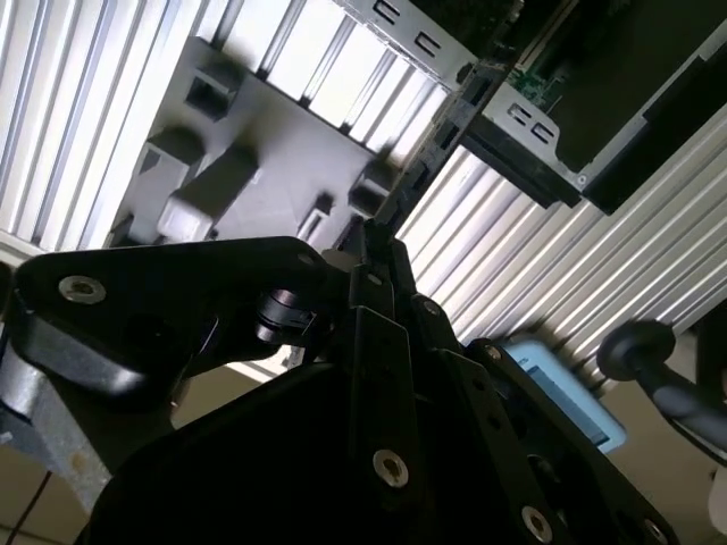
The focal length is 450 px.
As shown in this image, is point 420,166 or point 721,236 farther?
point 721,236

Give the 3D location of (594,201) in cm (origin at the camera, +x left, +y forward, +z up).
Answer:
(-12.0, 23.1, 3.6)

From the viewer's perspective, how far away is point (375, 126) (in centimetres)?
37.8

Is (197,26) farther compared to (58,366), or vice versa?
(197,26)

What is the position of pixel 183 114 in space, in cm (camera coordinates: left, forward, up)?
(14.9, 37.1, 13.1)

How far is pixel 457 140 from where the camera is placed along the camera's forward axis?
0.152m

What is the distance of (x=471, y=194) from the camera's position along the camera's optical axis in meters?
0.406

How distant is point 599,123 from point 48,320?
272 millimetres

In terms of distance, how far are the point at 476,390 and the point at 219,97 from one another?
1.100ft

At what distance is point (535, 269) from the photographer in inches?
17.41

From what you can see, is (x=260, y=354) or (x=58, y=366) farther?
(x=260, y=354)

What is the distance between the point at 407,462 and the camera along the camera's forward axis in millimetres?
66

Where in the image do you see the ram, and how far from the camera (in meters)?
(426, 159), 0.158 meters

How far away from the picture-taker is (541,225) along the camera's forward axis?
42.0 cm

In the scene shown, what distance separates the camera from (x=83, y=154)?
39.4cm

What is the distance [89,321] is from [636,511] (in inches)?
3.82

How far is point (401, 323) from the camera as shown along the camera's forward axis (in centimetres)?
12.1

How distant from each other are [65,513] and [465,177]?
7.837 feet
